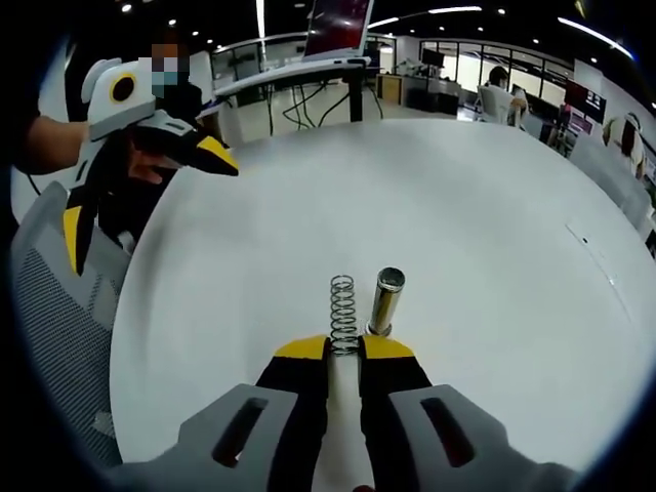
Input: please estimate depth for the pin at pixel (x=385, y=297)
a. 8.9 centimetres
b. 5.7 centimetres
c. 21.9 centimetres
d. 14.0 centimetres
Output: a
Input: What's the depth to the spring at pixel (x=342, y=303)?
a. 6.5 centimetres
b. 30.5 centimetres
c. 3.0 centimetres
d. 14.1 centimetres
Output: d
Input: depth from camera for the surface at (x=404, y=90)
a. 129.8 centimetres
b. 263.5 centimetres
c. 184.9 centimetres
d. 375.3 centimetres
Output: d
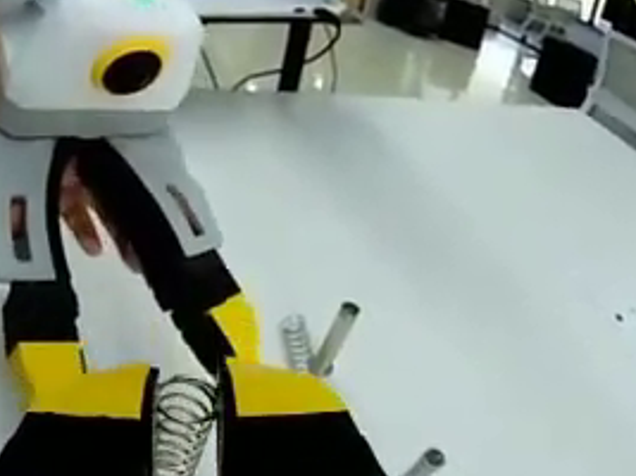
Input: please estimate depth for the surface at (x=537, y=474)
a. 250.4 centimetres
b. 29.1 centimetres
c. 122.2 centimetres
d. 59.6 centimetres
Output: b
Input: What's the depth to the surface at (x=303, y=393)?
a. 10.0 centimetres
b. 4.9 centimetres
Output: a
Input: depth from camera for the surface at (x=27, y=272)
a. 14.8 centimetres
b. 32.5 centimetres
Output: a
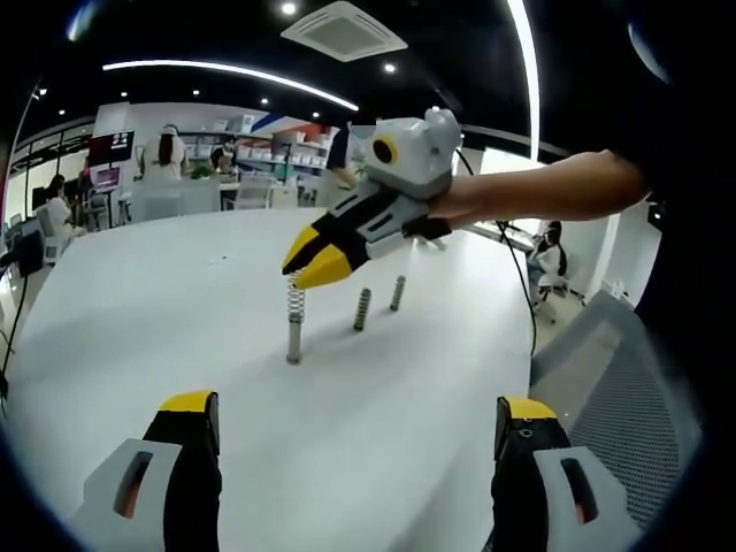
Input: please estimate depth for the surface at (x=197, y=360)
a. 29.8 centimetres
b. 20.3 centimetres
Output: b
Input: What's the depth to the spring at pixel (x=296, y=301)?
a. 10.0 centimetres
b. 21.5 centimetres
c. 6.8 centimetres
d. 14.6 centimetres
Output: b
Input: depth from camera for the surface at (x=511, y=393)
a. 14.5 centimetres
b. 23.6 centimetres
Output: b
